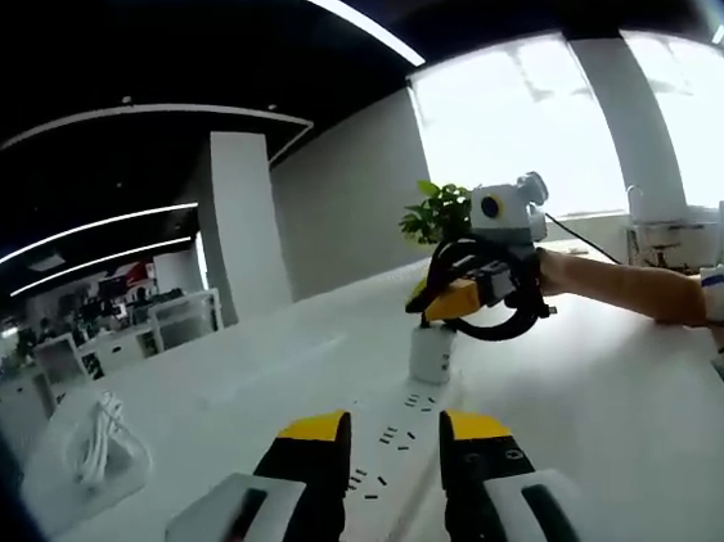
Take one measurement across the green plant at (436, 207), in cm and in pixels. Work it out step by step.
True size ≈ 20.9 cm
Edge pixels: (432, 243), (439, 188)
Apparent size = √((439 − 432)² + (243 − 188)²) = 55 px
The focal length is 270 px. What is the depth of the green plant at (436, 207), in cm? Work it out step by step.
Depth = focal length × true size ÷ apparent size = 270 × 20.9 ÷ 55 = 102.6 cm
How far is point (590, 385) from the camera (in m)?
0.193
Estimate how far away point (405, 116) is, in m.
2.293
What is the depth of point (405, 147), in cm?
238.6
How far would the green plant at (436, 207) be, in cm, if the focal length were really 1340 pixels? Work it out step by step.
Depth = focal length × true size ÷ apparent size = 1340 × 20.9 ÷ 55 = 509.2 cm
